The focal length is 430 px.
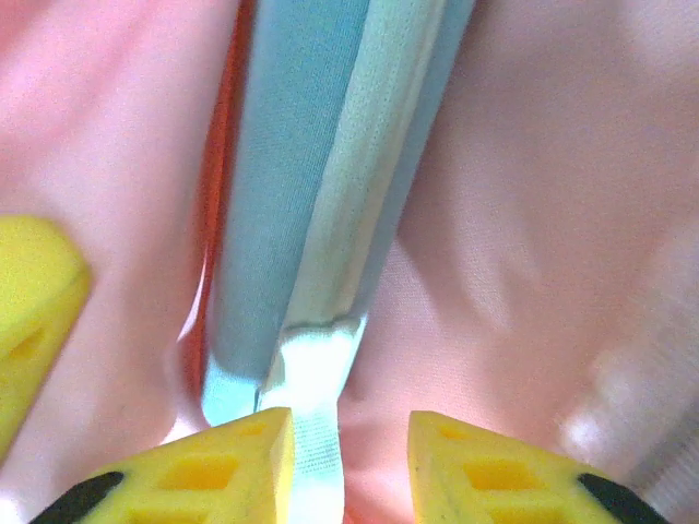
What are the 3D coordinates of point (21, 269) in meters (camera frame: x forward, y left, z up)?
(0.062, 0.048, -0.001)

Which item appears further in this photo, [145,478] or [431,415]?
[431,415]

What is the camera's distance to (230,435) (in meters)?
0.077

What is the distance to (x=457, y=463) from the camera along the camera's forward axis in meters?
0.068

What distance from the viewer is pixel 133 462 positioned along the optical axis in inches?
2.66

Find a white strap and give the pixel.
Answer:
(316, 431)

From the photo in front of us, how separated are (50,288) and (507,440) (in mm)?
78

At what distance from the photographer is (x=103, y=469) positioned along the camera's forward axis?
0.066 m

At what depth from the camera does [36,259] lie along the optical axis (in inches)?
2.63

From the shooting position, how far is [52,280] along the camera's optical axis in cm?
6.6

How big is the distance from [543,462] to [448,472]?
0.63 inches

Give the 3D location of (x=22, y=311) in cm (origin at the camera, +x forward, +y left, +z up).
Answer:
(5.7, 4.4, -0.6)

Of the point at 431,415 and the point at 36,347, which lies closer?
the point at 36,347

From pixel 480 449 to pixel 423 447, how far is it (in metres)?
0.011

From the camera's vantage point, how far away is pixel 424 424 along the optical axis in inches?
3.24

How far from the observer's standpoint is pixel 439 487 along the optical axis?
2.60 inches

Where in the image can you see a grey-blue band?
(316, 164)

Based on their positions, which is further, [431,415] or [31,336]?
[431,415]
